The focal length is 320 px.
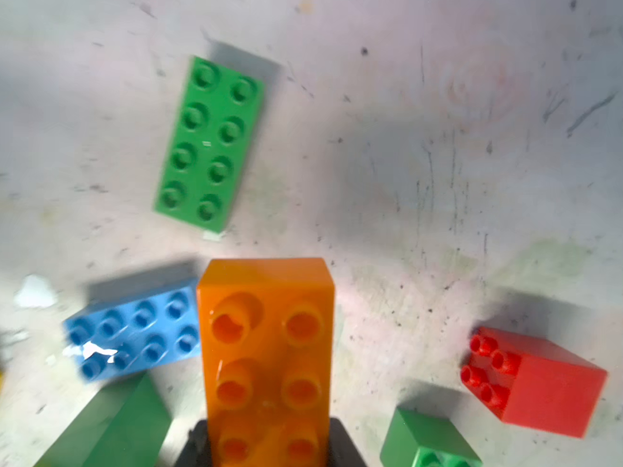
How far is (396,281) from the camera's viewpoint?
177 millimetres

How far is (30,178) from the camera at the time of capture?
5.68 inches

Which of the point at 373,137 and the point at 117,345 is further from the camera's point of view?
the point at 373,137

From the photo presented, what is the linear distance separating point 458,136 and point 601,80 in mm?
70

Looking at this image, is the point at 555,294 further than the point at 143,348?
Yes

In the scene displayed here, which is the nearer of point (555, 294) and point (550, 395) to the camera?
point (550, 395)

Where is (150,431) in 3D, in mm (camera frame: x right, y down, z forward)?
(-80, 92, 145)

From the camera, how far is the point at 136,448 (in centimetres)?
13.1

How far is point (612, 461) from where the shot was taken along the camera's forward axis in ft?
0.674

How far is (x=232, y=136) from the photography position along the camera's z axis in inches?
5.42

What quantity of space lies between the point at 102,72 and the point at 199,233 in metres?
0.086

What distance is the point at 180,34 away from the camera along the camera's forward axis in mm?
149

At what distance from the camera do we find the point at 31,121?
14.2 cm

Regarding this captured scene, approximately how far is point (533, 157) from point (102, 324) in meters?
0.221

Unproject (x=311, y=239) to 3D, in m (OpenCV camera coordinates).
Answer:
(-0.001, 0.004, 0.168)

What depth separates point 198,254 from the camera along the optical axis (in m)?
0.160

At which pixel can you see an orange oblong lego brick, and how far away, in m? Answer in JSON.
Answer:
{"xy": [267, 378], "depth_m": 0.074}

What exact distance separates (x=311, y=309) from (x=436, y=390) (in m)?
0.149
